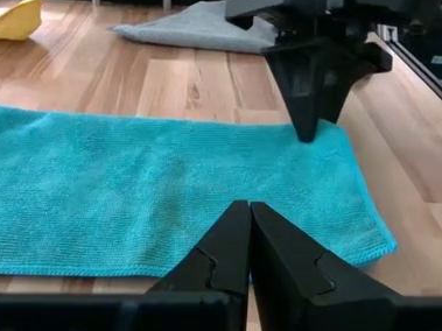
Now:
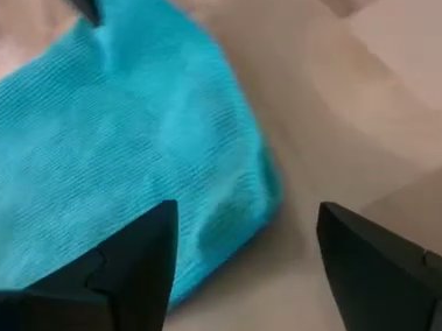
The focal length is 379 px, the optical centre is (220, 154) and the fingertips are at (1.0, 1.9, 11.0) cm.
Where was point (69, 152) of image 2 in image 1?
[248, 179]
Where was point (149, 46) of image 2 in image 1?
[321, 156]
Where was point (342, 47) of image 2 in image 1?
[423, 214]
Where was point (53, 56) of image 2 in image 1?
[258, 128]
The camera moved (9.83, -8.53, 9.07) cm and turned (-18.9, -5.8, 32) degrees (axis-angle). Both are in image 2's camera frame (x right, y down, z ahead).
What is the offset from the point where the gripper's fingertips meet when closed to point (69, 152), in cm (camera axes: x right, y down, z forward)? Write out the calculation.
In image 1: (248, 179)
Lens distortion: small
Corrected for the turn = (248, 179) rotated by (18.9, 5.8, -32) degrees = (261, 27)
Parallax in x = 261 - 69 = 192 px
Pixels from centre = 261 - 220 = 41 px
Depth = (focal length * move right - pixels from centre * move ahead) / parallax = (379 * 9.83 - 41 * 9.07) / 192 = (3725.57 - 371.87) / 192 = 3353.7 / 192 = 17.5 cm
Right of the camera = (x - centre x) * depth / focal length = (69 - 220) * 17.5 / 379 = -7.0 cm
Down from the camera = (y - centre y) * depth / focal length = (152 - 154) * 17.5 / 379 = -0.1 cm
From the fingertips = (right, down, depth) - fingertips = (-7.0, -0.1, 17.5) - (1.0, 1.9, 11.0) = (-8.0, -2.0, 6.5) cm
Between the fingers? no
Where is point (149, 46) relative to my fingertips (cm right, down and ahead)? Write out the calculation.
In image 1: (321, 156)
Lens distortion: small
Corrected for the turn = (321, 156) rotated by (18.9, 5.8, -32) degrees = (319, -42)
Parallax in x = 319 - 149 = 170 px
Pixels from centre = 319 - 220 = 99 px
Depth = (focal length * move right - pixels from centre * move ahead) / parallax = (379 * 9.83 - 99 * 9.07) / 170 = (3725.57 - 897.93) / 170 = 2827.64 / 170 = 16.6 cm
Right of the camera = (x - centre x) * depth / focal length = (149 - 220) * 16.6 / 379 = -3.1 cm
Down from the camera = (y - centre y) * depth / focal length = (46 - 154) * 16.6 / 379 = -4.7 cm
From the fingertips = (right, down, depth) - fingertips = (-3.1, -4.7, 16.6) - (1.0, 1.9, 11.0) = (-4.1, -6.6, 5.6) cm
Between the fingers? no
